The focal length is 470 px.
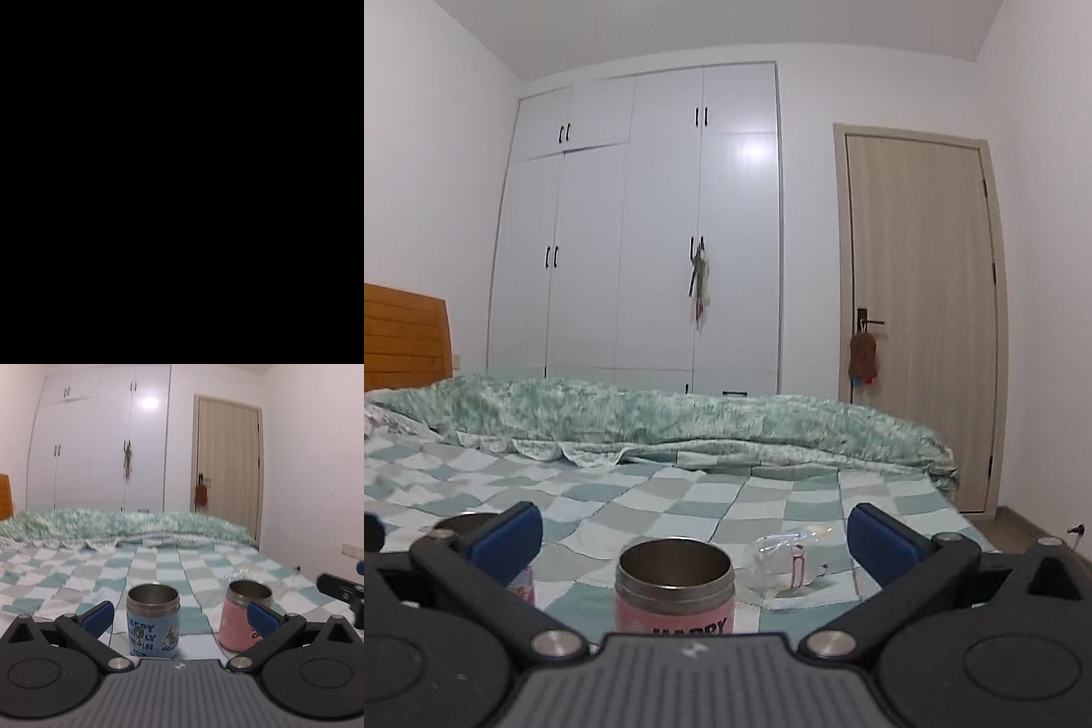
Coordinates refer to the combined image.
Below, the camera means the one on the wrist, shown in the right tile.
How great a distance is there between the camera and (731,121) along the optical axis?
7.884 feet

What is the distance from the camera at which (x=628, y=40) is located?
2348 mm

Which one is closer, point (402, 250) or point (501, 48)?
point (402, 250)

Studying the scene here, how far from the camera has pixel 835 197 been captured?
90.85 inches

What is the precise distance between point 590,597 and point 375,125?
7.456 feet

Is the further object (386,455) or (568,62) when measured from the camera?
(568,62)

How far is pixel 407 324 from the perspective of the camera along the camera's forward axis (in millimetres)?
1786

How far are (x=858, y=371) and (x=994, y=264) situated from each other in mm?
991

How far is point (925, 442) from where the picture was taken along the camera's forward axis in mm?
1105

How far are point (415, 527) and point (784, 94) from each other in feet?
8.819

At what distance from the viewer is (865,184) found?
2.290m

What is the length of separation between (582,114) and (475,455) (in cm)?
237.7

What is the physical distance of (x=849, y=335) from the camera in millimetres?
2272

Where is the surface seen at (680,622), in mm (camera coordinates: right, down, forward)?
(-26, 151, 243)

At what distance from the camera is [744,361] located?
2337 mm

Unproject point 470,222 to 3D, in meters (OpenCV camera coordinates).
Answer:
(-1.469, -0.846, 2.327)

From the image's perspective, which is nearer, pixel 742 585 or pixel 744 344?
pixel 742 585
